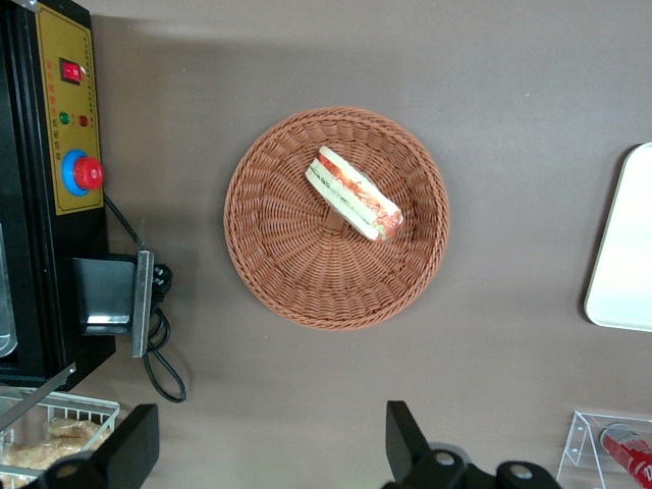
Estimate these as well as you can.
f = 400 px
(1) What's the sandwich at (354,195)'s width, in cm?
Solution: around 5.3 cm
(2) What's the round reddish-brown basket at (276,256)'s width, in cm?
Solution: around 29.4 cm
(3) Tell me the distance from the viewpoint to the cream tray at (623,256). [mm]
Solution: around 564 mm
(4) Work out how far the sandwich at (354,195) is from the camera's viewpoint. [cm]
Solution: around 46.2 cm
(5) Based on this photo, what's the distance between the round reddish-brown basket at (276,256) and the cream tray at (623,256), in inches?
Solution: around 19.6 in
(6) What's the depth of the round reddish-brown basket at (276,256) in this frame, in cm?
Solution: around 56.8 cm
